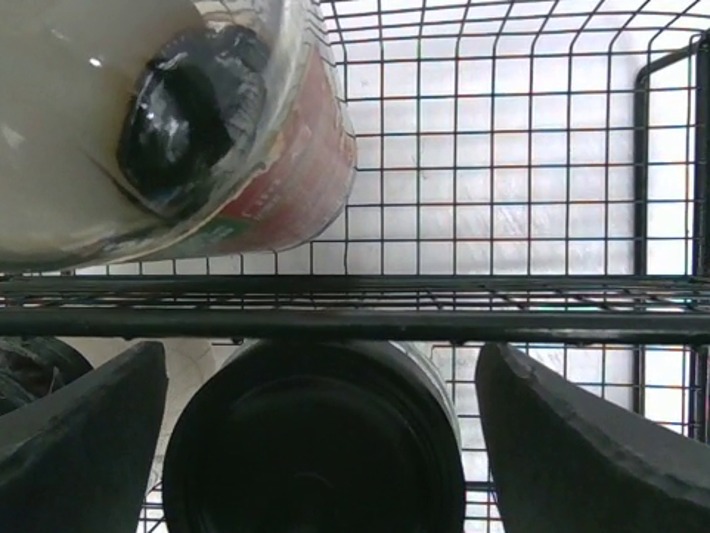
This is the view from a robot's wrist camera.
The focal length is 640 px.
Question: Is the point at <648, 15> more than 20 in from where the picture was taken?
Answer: No.

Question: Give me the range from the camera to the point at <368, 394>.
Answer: Maybe 0.123 m.

